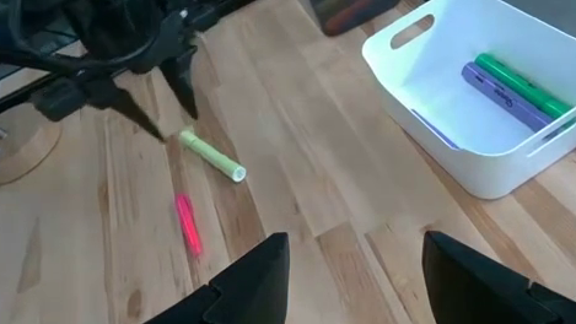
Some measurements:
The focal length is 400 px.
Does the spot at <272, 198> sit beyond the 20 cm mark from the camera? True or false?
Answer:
True.
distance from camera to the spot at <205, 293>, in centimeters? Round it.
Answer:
I'd say 7 cm.
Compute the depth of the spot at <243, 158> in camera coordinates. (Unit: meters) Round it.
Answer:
Around 0.48 m.
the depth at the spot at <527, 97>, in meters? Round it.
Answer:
0.37 m from the camera.
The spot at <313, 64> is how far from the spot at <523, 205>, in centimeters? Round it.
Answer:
It comes to 32 cm.
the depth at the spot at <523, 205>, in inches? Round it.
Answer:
Roughly 13 in from the viewpoint.
